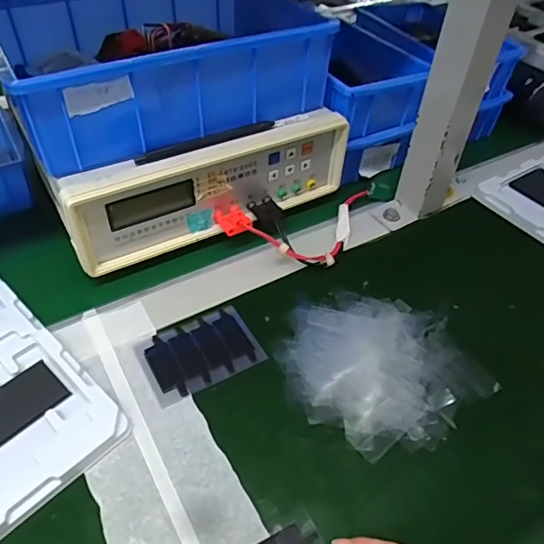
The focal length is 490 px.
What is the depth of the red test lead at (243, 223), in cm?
53.1
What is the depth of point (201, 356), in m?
0.41
